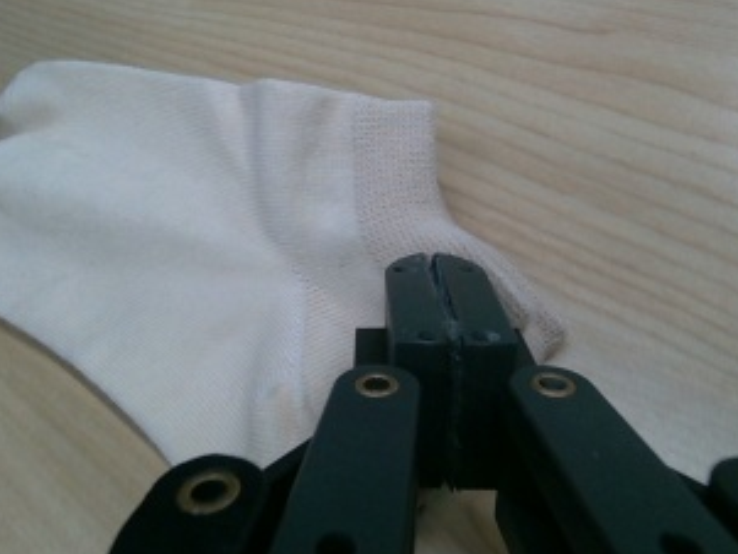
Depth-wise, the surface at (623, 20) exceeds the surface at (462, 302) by 66 millimetres.
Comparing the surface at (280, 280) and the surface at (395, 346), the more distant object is the surface at (280, 280).
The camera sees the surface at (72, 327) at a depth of 120 millimetres.
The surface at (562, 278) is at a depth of 114 millimetres.
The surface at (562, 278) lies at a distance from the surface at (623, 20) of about 89 millimetres.
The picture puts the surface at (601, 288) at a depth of 111 millimetres.
